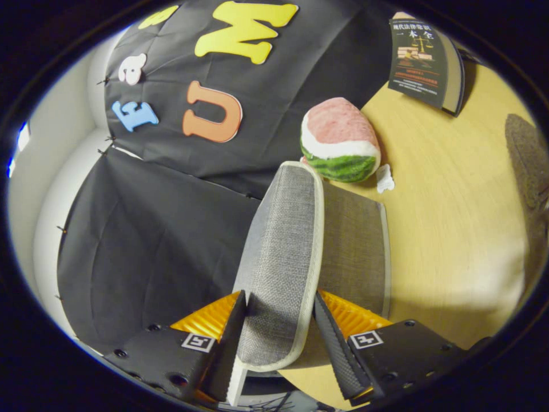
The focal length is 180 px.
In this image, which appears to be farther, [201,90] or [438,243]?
[201,90]

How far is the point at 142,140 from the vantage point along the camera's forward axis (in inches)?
35.71

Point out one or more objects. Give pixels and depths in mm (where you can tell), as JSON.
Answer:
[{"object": "small white scrap", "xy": [385, 178], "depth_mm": 290}, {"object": "light wooden table", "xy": [455, 229]}, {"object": "storage box", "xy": [355, 246], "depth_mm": 197}, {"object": "plush watermelon slice", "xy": [338, 140], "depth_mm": 289}, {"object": "dark book", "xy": [421, 57]}]

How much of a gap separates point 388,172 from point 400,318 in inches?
10.91

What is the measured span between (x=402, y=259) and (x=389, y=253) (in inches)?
0.94

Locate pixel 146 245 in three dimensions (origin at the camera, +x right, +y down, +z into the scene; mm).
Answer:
(-757, 261, 861)

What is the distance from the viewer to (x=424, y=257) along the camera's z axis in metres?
0.166

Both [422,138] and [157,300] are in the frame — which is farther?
[157,300]

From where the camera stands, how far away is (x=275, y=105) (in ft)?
1.964

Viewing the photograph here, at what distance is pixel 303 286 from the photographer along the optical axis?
12.2 centimetres

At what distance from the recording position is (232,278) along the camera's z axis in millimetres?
952

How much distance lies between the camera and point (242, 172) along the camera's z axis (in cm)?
96.1

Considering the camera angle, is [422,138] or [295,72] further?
[295,72]

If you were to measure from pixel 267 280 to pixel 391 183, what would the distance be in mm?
282

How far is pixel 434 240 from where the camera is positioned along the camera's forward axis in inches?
6.32

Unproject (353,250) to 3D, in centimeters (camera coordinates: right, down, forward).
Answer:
(9.0, 5.8, 19.3)

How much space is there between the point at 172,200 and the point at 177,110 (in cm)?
58.7

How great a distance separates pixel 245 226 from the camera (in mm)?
1028
